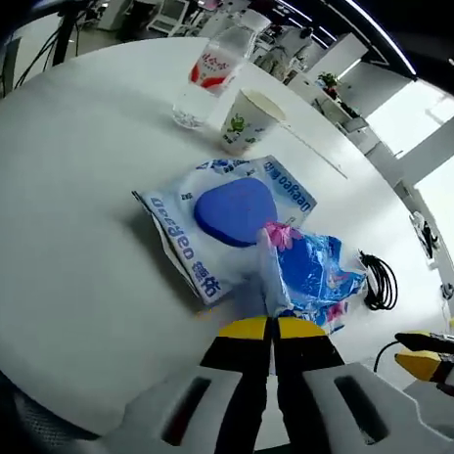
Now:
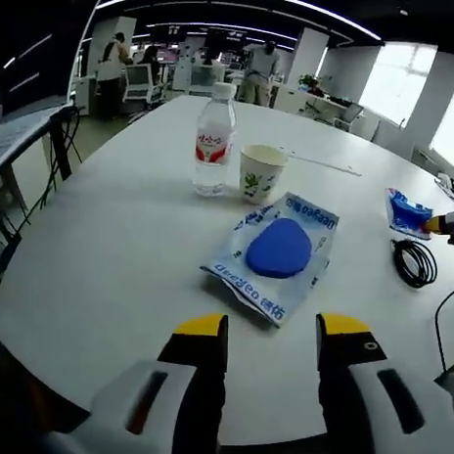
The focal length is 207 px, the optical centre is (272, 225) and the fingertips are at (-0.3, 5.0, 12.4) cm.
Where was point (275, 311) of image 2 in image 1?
[208, 284]
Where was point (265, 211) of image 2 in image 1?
[238, 164]
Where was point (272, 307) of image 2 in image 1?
[205, 278]
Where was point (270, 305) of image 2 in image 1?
[204, 274]
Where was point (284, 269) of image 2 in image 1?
[234, 235]
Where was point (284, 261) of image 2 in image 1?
[237, 226]
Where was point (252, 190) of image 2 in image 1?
[233, 136]
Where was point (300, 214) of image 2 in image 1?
[276, 183]
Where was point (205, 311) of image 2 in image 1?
[125, 258]
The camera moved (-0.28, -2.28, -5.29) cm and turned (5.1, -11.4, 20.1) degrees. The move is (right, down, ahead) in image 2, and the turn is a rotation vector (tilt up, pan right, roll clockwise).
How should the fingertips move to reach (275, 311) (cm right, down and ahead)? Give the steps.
In image 1: (208, 284)
Lens distortion: small
Corrected for the turn = (208, 284) rotated by (-5.1, 11.4, -20.1) degrees = (276, 314)
Parallax in y = 314 - 311 = 3 px, too small to triangulate
Estimated depth ≈ 20.0 cm
Right of the camera ≈ 0.3 cm
Down from the camera ≈ 8.9 cm
Offset = (right, down, depth) - fingertips = (0.3, 8.9, 20.0) - (-0.3, 5.0, 12.4) = (0.6, 3.9, 7.6) cm
Between the fingers? no
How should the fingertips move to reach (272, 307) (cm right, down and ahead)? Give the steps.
In image 1: (205, 278)
Lens distortion: small
Corrected for the turn = (205, 278) rotated by (-5.1, 11.4, -20.1) degrees = (271, 309)
Parallax in y = 309 - 307 = 2 px, too small to triangulate
Estimated depth ≈ 20.2 cm
Right of the camera ≈ 0.0 cm
Down from the camera ≈ 8.5 cm
Offset = (right, down, depth) - fingertips = (0.0, 8.5, 20.2) - (-0.3, 5.0, 12.4) = (0.3, 3.5, 7.8) cm
Between the fingers? no
